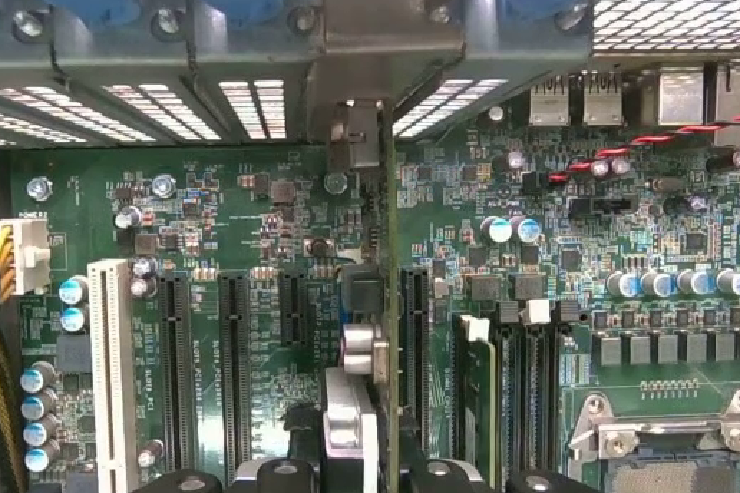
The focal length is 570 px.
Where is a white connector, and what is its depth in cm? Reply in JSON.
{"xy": [30, 232], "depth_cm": 17.8}
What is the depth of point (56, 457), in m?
0.196
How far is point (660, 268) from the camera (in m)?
0.202
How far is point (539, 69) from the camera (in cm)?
9.4
